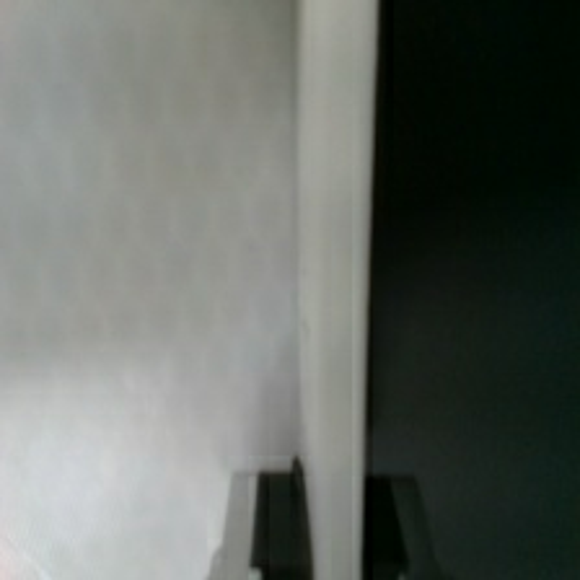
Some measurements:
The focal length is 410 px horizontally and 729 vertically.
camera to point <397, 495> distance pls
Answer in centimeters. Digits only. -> 10.3
